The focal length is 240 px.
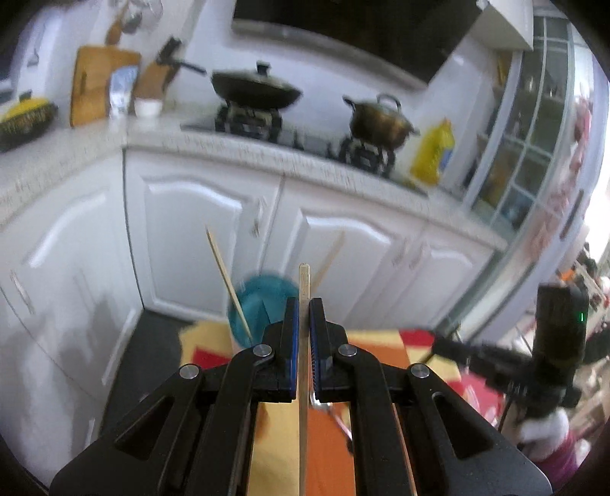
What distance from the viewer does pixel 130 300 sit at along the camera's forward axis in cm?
67.8

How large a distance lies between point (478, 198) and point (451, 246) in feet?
1.618

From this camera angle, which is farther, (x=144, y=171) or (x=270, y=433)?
(x=144, y=171)

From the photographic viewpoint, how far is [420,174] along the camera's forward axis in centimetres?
100.7

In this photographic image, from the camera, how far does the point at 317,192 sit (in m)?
0.574

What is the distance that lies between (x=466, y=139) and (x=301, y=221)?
3.717 ft

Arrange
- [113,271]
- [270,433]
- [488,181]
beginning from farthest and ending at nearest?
[488,181] → [113,271] → [270,433]

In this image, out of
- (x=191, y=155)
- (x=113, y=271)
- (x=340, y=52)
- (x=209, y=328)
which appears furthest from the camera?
(x=340, y=52)

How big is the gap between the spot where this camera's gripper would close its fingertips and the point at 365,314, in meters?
0.815

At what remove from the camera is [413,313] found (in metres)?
0.909

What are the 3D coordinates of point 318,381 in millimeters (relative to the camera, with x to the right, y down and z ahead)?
(6, 44, 69)

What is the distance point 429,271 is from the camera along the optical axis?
0.764 m

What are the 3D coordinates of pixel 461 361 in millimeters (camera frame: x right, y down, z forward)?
(141, 98, 155)

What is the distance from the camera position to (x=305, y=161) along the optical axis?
0.506m

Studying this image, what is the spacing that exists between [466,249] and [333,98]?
84.9 cm

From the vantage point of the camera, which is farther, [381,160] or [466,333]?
[466,333]

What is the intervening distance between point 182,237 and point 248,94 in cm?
47.4

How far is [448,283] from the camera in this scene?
817 millimetres

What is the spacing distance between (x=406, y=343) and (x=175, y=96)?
1302 millimetres

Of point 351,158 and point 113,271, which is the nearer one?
point 113,271

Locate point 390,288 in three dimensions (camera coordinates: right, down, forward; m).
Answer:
(0.320, 0.141, 0.798)

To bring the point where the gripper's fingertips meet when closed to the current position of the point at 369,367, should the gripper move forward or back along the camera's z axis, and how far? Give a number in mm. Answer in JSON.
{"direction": "back", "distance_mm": 61}

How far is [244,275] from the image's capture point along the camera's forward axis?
0.719m

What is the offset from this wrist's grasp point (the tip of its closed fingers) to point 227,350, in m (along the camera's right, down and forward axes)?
(-0.126, 0.137, 0.231)

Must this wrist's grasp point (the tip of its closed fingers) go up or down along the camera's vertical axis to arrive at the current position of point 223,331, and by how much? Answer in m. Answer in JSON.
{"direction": "down", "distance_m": 0.113}

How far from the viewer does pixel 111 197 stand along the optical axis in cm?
46.0

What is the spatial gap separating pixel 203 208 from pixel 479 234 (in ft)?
2.915
